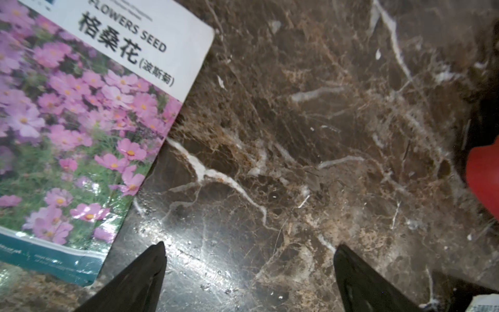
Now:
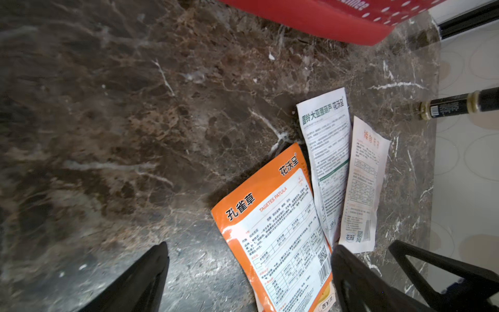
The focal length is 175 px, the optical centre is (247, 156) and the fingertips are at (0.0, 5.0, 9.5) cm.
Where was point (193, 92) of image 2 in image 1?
[403, 233]
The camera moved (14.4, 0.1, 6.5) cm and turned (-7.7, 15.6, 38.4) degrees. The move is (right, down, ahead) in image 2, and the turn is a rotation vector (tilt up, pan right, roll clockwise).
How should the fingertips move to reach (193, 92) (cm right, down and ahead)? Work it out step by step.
In image 1: (403, 233)
Lens distortion: small
Without the rotation = (403, 233) rotated by (7.7, -15.6, -38.4) degrees = (338, 120)
Disparity in x = 338 - 193 = 145 px
Pixels from centre = 338 - 247 = 91 px
Depth = (focal length * move right - pixels from centre * move ahead) / disparity = (175 * 14.4 - 91 * 6.5) / 145 = (2520 - 591.5) / 145 = 1928.5 / 145 = 13.3 cm
Right of the camera ~ -4.1 cm
Down from the camera ~ -4.5 cm
From the fingertips = (right, down, depth) - fingertips = (-4.1, -4.5, 13.3) - (0.0, 5.0, 9.5) = (-4.1, -9.5, 3.8) cm
Would the fingertips close on that exact spot? no
